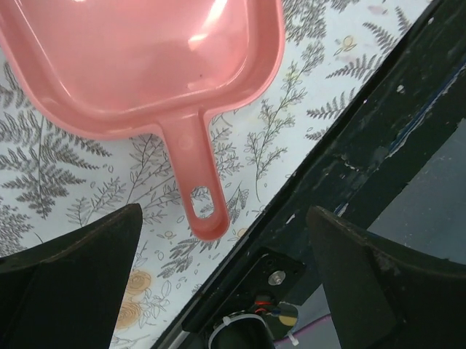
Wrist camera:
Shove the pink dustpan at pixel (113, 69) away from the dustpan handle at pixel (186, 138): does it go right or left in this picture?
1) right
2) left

2

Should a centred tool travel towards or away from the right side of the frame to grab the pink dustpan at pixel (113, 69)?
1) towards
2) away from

2

